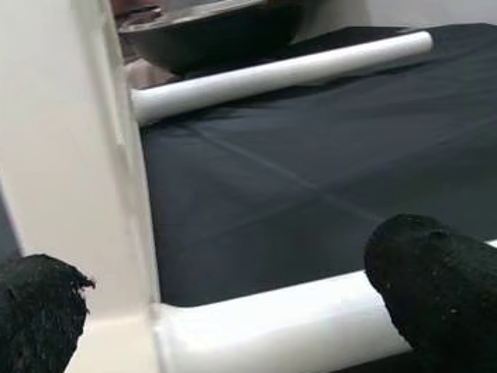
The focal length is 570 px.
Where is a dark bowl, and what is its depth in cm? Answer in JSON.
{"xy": [185, 44], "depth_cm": 92.6}
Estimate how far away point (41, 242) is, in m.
0.163
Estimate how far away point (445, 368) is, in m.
0.085
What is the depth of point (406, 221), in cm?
9.6
